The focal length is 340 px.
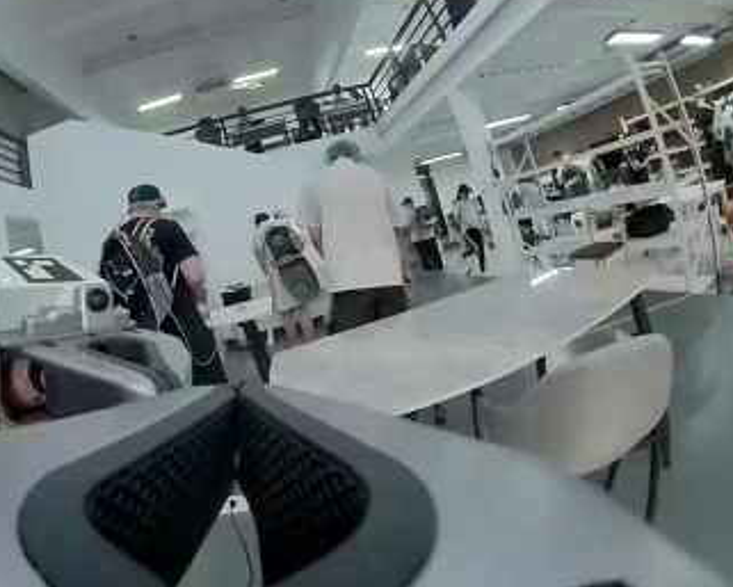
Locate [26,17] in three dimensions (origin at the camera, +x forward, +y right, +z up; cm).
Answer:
(227.9, -468.4, 394.3)

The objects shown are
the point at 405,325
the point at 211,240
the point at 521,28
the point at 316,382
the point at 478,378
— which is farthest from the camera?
the point at 211,240

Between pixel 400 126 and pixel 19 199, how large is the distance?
583.5 cm

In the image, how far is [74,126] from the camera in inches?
118.53

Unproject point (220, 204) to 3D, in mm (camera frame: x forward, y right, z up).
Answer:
(3853, -1760, 1072)

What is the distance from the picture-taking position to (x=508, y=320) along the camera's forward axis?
3.501ft

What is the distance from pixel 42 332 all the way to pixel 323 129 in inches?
253.11

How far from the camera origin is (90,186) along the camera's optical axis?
10.553ft

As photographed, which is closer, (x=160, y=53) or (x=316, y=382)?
(x=316, y=382)

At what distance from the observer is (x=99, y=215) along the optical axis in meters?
3.31

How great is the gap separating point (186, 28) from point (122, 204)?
3867mm

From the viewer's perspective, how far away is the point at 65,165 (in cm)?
306.2

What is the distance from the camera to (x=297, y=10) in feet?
16.75

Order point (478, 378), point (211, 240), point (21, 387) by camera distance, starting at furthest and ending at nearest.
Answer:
point (211, 240)
point (478, 378)
point (21, 387)

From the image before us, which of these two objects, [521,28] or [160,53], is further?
[160,53]

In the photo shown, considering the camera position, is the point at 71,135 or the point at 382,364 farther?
the point at 71,135

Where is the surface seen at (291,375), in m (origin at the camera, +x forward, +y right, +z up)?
(1.038, -0.216, -0.252)

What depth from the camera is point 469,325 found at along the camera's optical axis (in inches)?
44.30

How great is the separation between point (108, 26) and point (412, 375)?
663.5cm

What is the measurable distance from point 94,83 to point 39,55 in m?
1.76

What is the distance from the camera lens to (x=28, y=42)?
8.588 feet

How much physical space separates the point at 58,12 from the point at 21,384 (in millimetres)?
6351

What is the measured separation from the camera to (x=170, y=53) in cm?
484.1
